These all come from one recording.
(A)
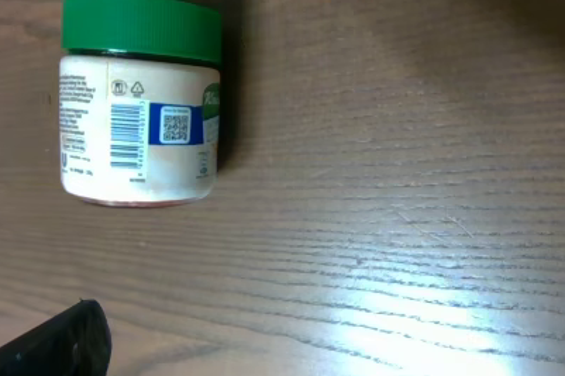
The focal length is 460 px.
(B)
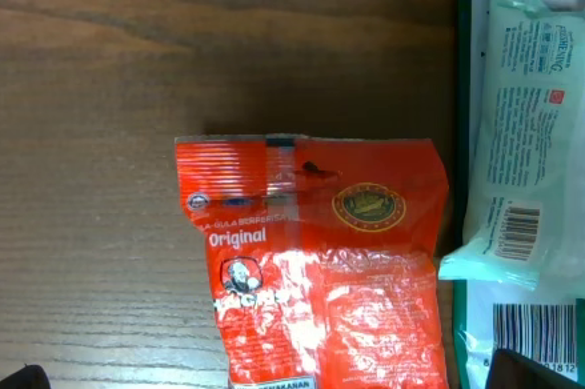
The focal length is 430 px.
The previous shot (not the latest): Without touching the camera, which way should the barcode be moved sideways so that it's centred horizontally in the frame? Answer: right
